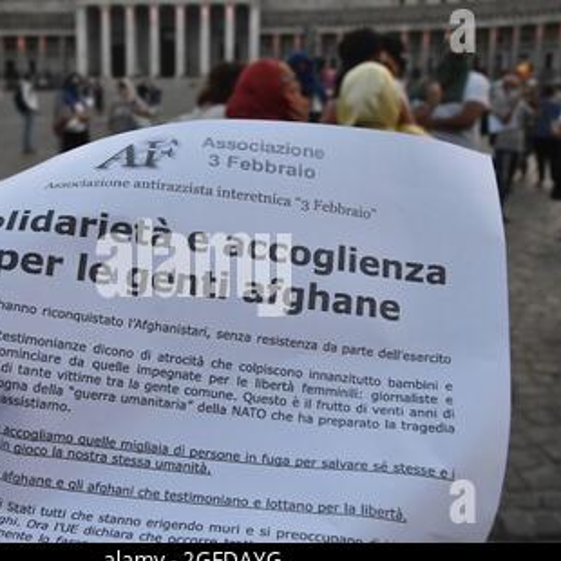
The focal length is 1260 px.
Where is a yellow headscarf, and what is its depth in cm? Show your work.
Pixel: (371, 100)
Opposite edges: (346, 75), (424, 133)
Size in the image = √((424 - 346)² + (133 - 75)²) = 97 px
Real size ≈ 34.9 cm
Distance from the camera = focal length · real size / size in the image = 1260 · 34.9 / 97 = 453.3 cm
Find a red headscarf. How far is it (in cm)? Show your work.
Pixel: (261, 93)
Opposite edges: (248, 118), (277, 60)
Size in the image = √((277 - 248)² + (118 - 60)²) = 65 px
Real size ≈ 25.3 cm
Distance from the camera = focal length · real size / size in the image = 1260 · 25.3 / 65 = 490.4 cm
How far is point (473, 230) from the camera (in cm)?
274.6
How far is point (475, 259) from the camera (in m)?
2.739
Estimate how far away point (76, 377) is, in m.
2.714
